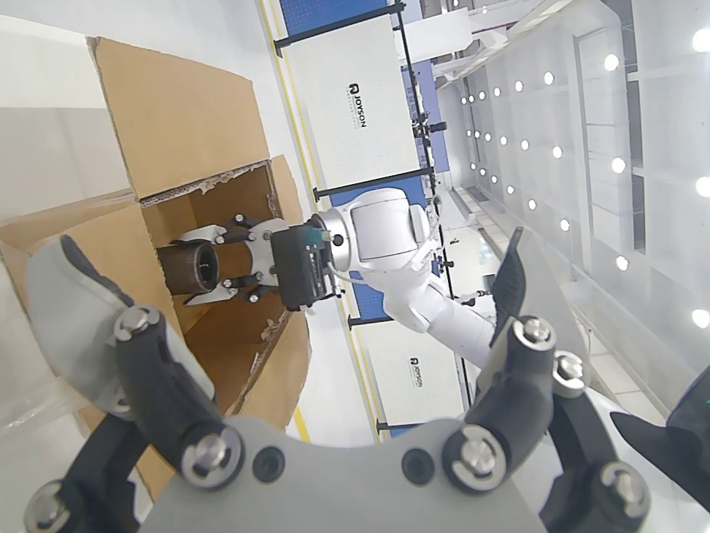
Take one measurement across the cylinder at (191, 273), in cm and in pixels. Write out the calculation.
Real size ≈ 5.8 cm
Endpoints: (183, 240), (197, 295)
Size in the image = √((197 - 183)² + (295 - 240)²) = 57 px
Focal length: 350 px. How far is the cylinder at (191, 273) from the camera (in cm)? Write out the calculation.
Depth = focal length × real size / size in the image = 350 × 5.8 / 57 = 35.6 cm
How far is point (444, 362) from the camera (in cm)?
366.0
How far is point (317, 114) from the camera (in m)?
3.183
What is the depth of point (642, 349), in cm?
477.2
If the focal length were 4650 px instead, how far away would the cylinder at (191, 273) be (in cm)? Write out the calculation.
Depth = focal length × real size / size in the image = 4650 × 5.8 / 57 = 473.2 cm
